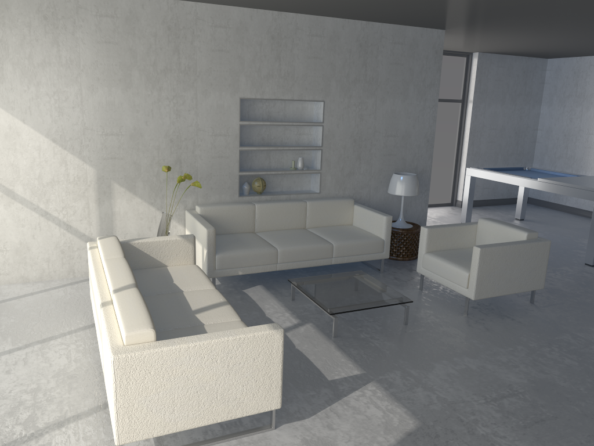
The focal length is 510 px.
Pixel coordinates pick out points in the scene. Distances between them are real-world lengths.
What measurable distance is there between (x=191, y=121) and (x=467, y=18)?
2.84 m

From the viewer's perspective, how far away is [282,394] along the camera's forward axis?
301 centimetres

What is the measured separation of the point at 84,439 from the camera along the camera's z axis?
2556 millimetres

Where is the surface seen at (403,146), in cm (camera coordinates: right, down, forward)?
(123, -89, 595)

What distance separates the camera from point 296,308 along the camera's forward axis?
4.26m

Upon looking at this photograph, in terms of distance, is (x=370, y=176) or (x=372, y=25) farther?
(x=370, y=176)

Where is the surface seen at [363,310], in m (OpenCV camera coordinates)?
(0.55, 0.73, 4.25)

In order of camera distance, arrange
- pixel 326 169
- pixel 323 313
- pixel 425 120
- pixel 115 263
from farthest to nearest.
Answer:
1. pixel 425 120
2. pixel 326 169
3. pixel 323 313
4. pixel 115 263

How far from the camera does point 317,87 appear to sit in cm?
534

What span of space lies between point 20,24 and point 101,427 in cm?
328

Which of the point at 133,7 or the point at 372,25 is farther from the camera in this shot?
the point at 372,25

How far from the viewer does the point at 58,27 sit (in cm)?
426

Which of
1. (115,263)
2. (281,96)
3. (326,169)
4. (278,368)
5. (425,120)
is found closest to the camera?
(278,368)

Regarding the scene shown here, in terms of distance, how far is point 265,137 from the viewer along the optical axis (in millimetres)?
5454

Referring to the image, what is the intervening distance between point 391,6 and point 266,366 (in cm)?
343

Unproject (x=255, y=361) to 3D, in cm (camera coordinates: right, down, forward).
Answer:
(-20, 67, 248)

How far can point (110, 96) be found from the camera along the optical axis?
4541 millimetres

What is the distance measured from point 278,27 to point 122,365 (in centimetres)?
382

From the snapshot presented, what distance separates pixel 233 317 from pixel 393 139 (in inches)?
136

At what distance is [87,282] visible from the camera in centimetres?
466

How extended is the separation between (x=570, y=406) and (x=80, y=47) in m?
4.48

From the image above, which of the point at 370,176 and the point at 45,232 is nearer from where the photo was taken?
the point at 45,232

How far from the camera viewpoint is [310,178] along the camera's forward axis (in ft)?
19.0
